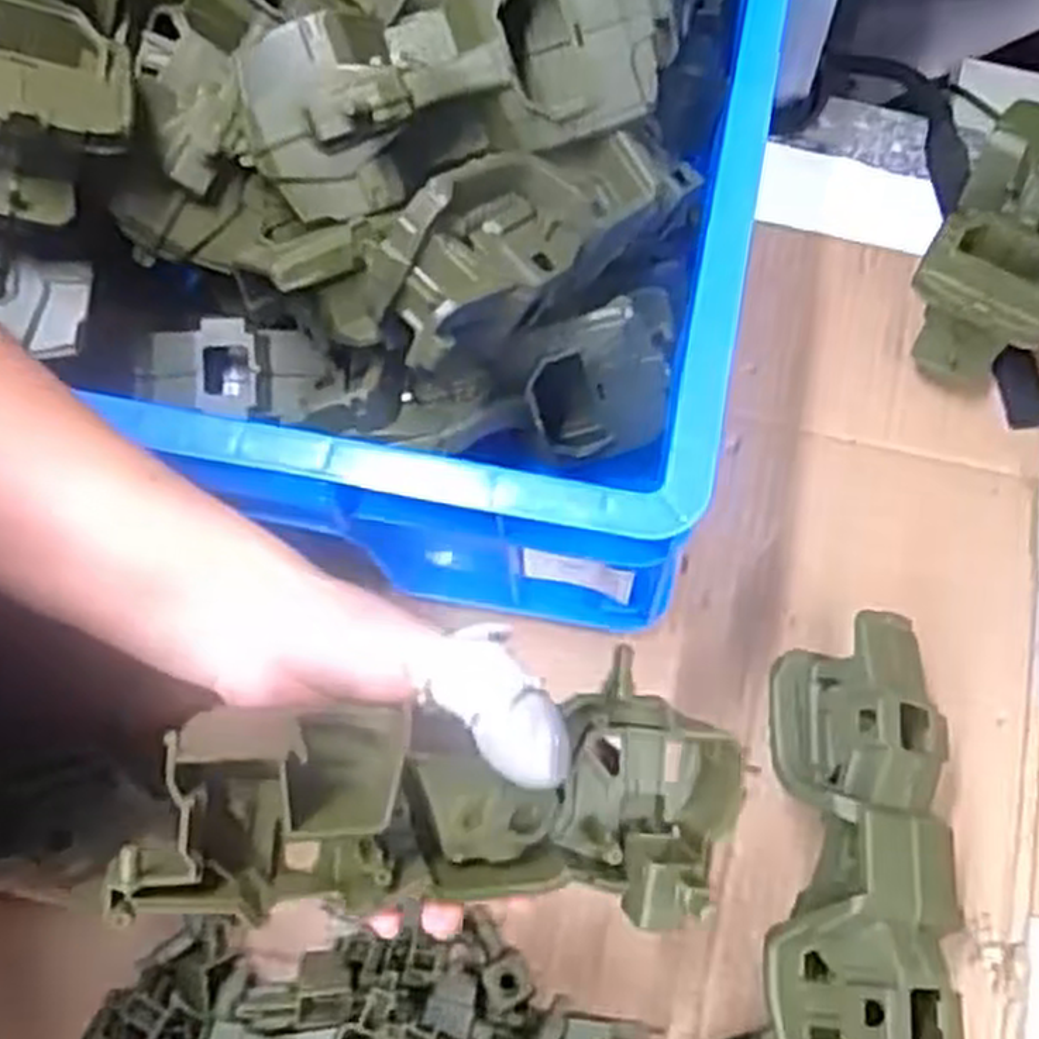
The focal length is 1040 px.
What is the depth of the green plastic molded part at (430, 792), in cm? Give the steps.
Opposite edges: (163, 779), (745, 792)
Actual span ≈ 17.8 cm
Span in the image = √((745 - 163)² + (792 - 779)²) = 582 px
Depth = focal length · actual span / span in the image = 1040 · 17.8 / 582 = 31.8 cm
